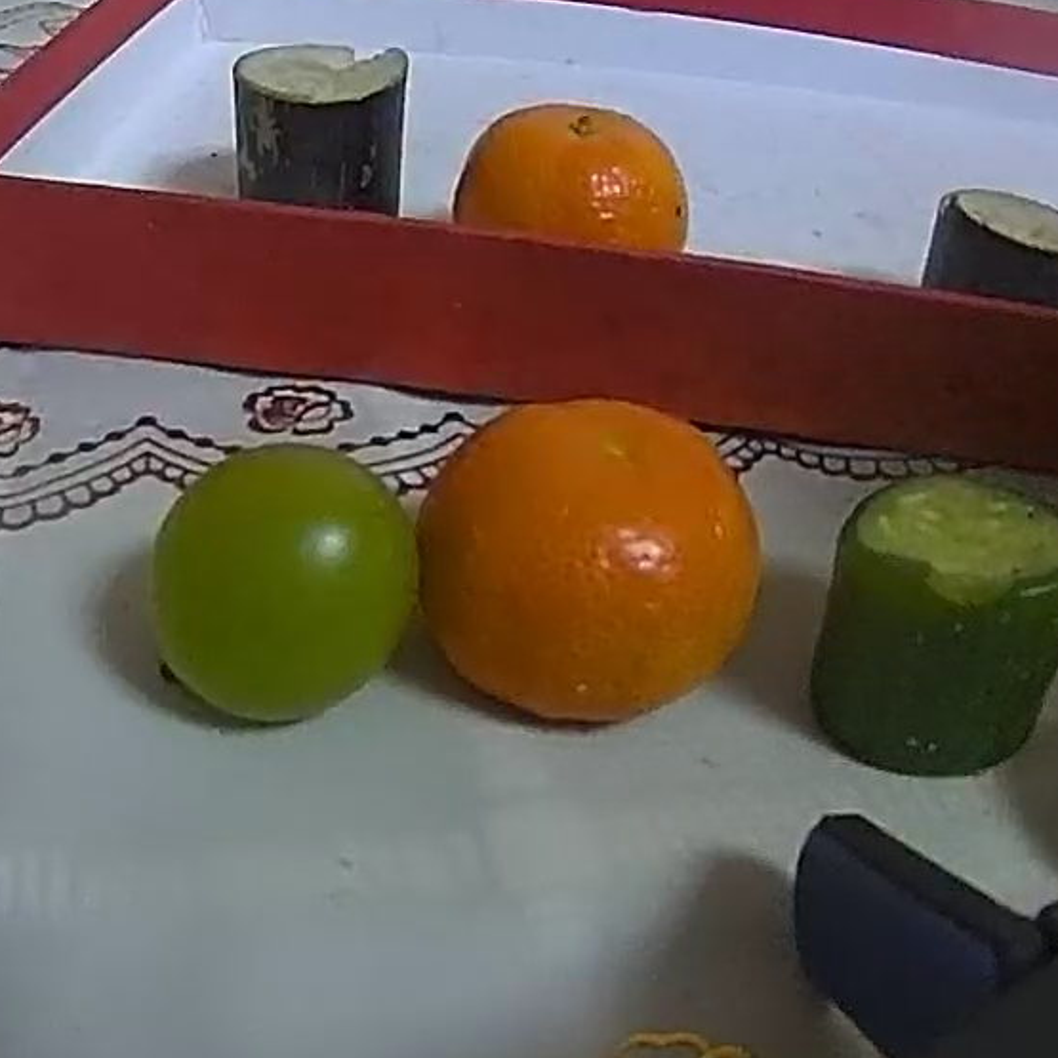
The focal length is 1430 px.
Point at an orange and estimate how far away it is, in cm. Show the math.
Location: (580, 542)
Edges: (420, 561), (757, 561)
Span in pixels = 757 - 420 = 337 px
Real span ≈ 4.2 cm
Depth = focal length · real span / span in pixels = 1430 · 4.2 / 337 = 17.8 cm
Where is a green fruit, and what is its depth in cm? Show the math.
Location: (284, 569)
Edges: (284, 445), (284, 721)
Span in pixels = 721 - 445 = 276 px
Real span ≈ 3.3 cm
Depth = focal length · real span / span in pixels = 1430 · 3.3 / 276 = 17.1 cm
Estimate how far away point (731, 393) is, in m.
0.234
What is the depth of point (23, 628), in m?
0.194
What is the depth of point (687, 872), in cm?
16.1
